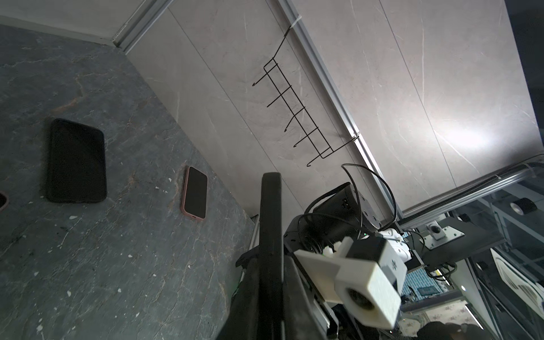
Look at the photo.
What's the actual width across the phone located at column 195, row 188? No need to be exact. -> 7 centimeters.
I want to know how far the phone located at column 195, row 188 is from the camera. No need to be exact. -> 55 centimeters.
